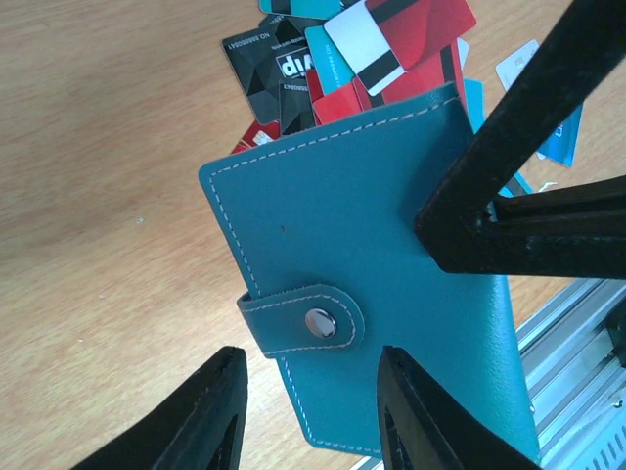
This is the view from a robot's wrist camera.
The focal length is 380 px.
- I'd like the distance from the camera to the surface at <309, 430>. A rough figure will do.
- 13 cm.
- If I'm looking through this camera, how far away is the surface at <217, 332>? A rough figure will do.
- 22 cm.
- Camera distance of the surface at <145, 252>? A rough figure will do.
- 21 cm.
